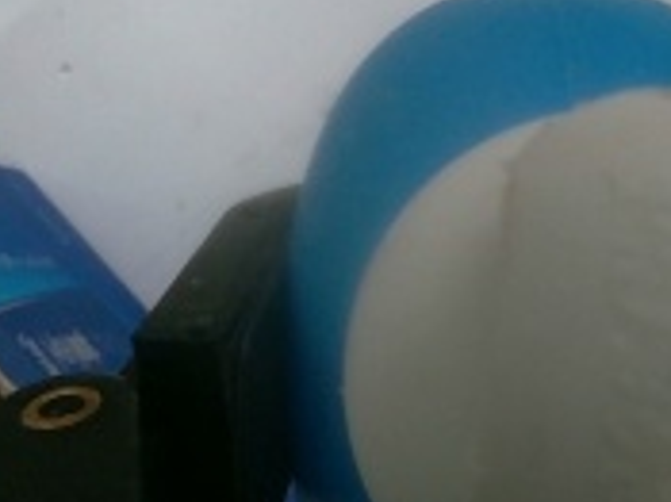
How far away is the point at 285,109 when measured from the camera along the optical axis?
459 mm

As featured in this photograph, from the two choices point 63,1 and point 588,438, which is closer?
point 588,438

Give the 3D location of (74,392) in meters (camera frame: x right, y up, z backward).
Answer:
(-0.021, -0.012, -0.074)

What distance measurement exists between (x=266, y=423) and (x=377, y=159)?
2.7cm

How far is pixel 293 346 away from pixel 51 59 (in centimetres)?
44.4

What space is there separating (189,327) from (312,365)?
0.046 feet

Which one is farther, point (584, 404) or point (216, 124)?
point (216, 124)

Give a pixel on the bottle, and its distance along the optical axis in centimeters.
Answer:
(580, 346), 5.8 centimeters

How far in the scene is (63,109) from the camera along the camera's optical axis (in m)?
0.484

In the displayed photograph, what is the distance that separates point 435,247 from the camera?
6.3 cm

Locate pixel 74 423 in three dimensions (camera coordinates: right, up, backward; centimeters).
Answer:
(-2.0, -1.4, -7.1)

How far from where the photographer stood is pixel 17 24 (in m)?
0.489

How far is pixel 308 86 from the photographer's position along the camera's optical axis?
17.98 inches

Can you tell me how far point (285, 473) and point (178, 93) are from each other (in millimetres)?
406

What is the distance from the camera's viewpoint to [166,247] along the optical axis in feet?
1.549

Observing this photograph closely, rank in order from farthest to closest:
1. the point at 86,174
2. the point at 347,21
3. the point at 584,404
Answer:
1. the point at 86,174
2. the point at 347,21
3. the point at 584,404

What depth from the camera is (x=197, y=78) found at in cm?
46.9

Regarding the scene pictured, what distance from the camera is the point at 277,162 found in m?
0.461
